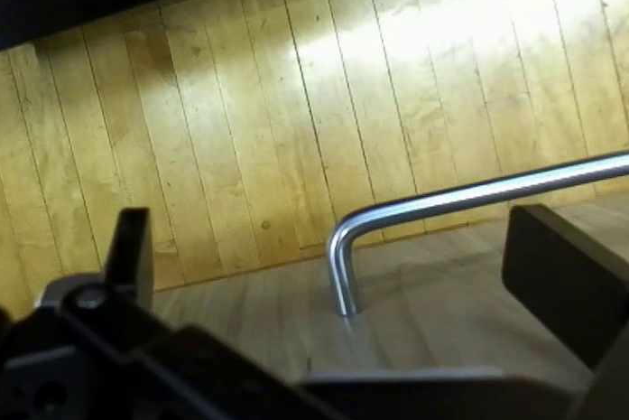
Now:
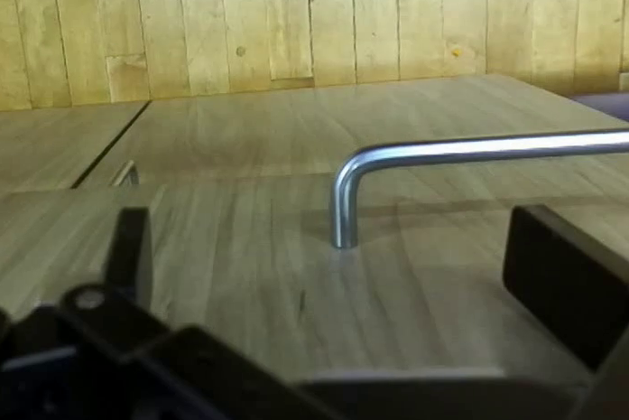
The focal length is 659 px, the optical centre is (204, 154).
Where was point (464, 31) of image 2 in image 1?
[478, 174]
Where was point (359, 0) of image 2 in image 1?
[371, 161]
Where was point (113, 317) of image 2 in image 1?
on the gripper
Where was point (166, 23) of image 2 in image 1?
[190, 207]
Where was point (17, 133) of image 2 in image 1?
hidden
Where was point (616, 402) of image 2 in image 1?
on the gripper
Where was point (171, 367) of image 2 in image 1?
on the gripper
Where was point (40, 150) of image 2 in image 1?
hidden
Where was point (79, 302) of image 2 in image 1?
on the gripper
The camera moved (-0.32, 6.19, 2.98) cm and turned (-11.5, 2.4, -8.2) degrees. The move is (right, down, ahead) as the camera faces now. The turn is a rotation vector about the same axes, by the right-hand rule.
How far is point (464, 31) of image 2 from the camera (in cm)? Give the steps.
In image 1: (478, 174)
Lens distortion: small
With the camera's turn undone = (478, 174) rotated by (11.5, -2.4, 8.2) degrees = (452, 79)
Disparity in y = 79 - 31 = 48 px
Pixels from centre = 79 - 154 = -75 px
Depth = (focal length · move down - pixels from centre · move ahead) / disparity = (659 · 6.19 - (-75) · 2.98) / 48 = (4079.21 - (-223.5)) / 48 = 4302.71 / 48 = 89.6 cm
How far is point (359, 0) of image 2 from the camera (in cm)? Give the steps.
In image 1: (371, 161)
Lens distortion: small
With the camera's turn undone = (371, 161) rotated by (11.5, -2.4, 8.2) degrees = (351, 50)
Disparity in y = 50 - 0 = 50 px
Pixels from centre = 50 - 154 = -104 px
Depth = (focal length · move down - pixels from centre · move ahead) / disparity = (659 · 6.19 - (-104) · 2.98) / 50 = (4079.21 - (-309.92)) / 50 = 4389.13 / 50 = 87.8 cm
